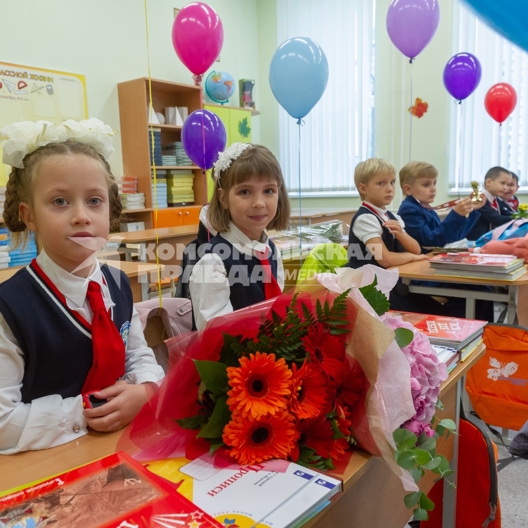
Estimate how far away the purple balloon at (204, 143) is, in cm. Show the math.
Opposite edges: (204, 109), (204, 169)
Real span ≈ 37.6 cm
Span in the image = 169 - 109 = 60 px
Focal length ≈ 490 px
Depth = focal length * real span / span in the image = 490 * 37.6 / 60 = 307.1 cm
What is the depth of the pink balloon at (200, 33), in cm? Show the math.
Opposite edges: (197, 2), (197, 74)
Real span ≈ 34.3 cm
Span in the image = 74 - 2 = 72 px
Depth = focal length * real span / span in the image = 490 * 34.3 / 72 = 233.4 cm
